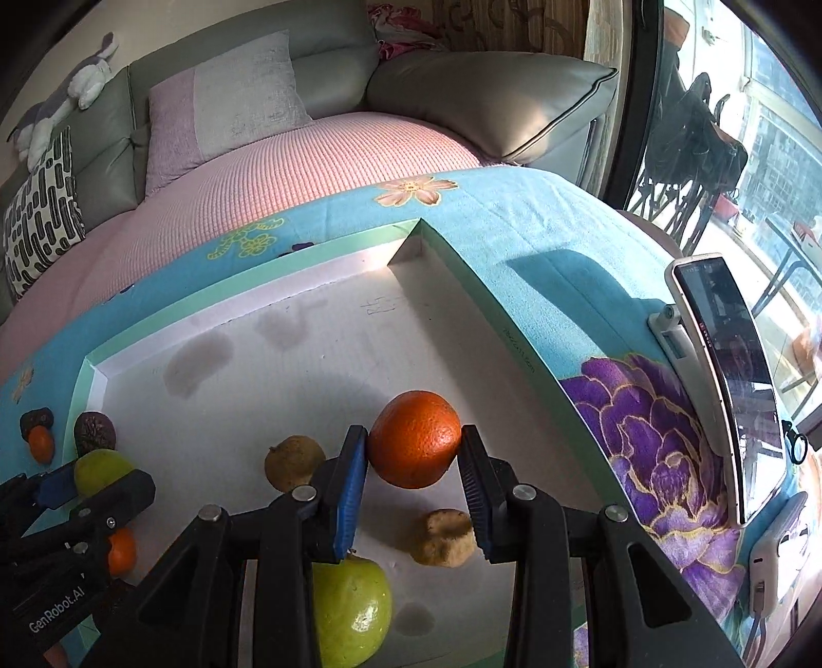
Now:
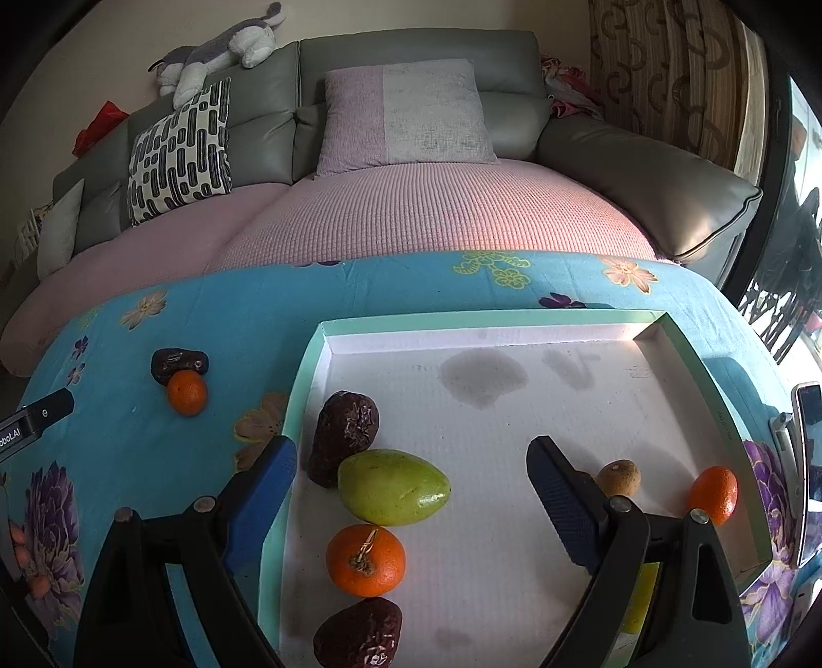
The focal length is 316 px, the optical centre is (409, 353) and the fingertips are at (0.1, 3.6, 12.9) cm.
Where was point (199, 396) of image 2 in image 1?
[46, 445]
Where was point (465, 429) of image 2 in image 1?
[172, 423]
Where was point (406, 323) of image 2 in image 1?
[138, 333]
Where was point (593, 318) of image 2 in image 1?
[316, 257]
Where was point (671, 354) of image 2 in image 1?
[439, 268]
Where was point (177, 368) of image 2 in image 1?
[32, 426]
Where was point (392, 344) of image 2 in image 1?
[137, 356]
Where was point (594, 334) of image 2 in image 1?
[323, 276]
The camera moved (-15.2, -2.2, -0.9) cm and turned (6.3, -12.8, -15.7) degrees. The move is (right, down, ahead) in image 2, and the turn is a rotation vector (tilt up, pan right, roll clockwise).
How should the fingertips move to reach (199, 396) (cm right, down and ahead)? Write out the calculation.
Same point in image 1: (46, 445)
Lens distortion: too large to triangulate
Depth by eye ≈ 20.0 cm
Right of the camera ≈ -16.0 cm
Down from the camera ≈ 3.3 cm
Offset = (right, down, depth) - fingertips = (-16.0, 3.3, 20.0) - (0.1, 3.6, 12.9) = (-16.1, -0.3, 7.1) cm
If I closed now, would that point be between the fingertips? no
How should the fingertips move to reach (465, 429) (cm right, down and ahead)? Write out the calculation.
Same point in image 1: (172, 423)
Lens distortion: too large to triangulate
Depth by eye ≈ 18.5 cm
Right of the camera ≈ 3.4 cm
Down from the camera ≈ 4.6 cm
Offset = (right, down, depth) - fingertips = (3.4, 4.6, 18.5) - (0.1, 3.6, 12.9) = (3.3, 1.0, 5.6) cm
If I closed now, would that point be between the fingertips? no
